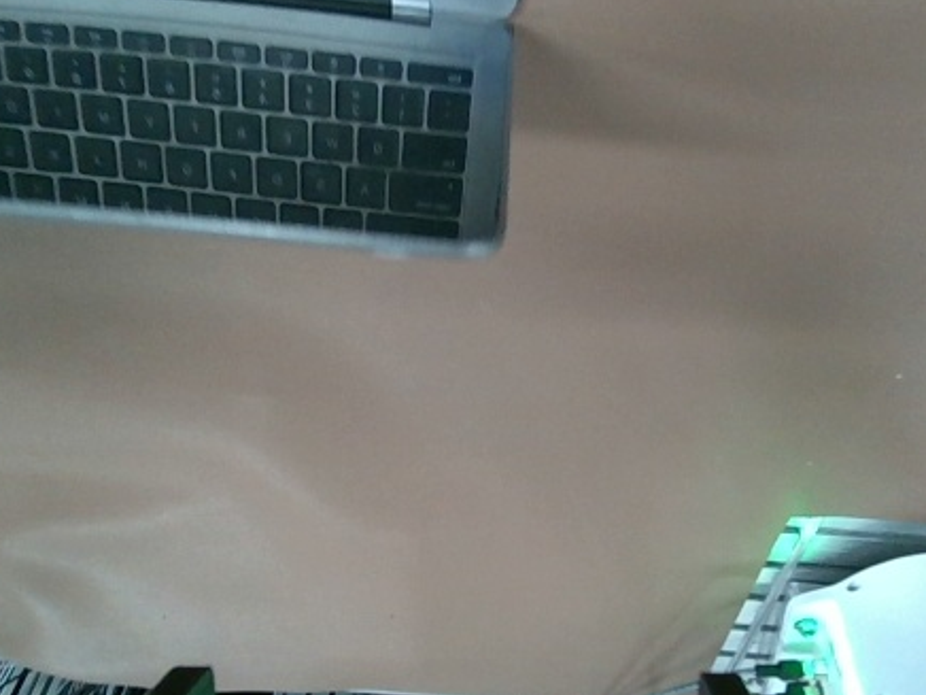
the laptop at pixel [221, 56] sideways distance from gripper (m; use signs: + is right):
-0.11
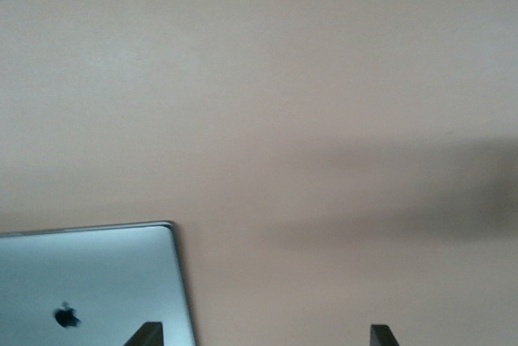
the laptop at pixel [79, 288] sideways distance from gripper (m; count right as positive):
-0.25
